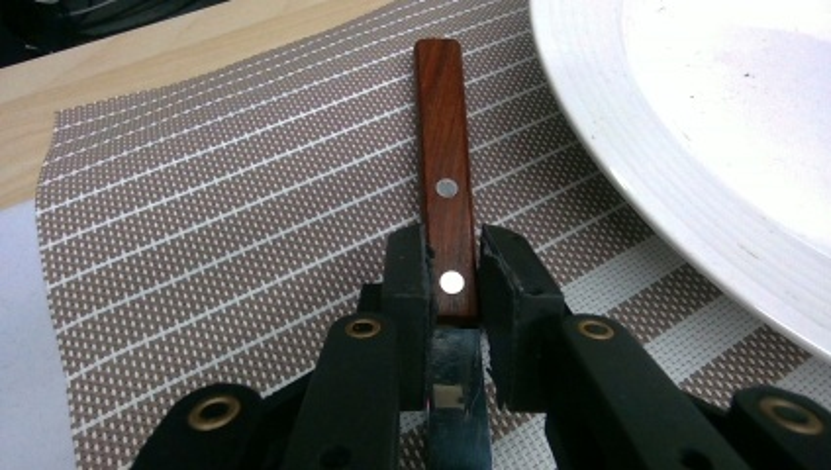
Check whether the width of the wooden handle at (x=439, y=77) is under 3cm. yes
How distant is the striped placemat at (x=226, y=188) from the white deep plate at (x=690, y=79)? 15.1cm
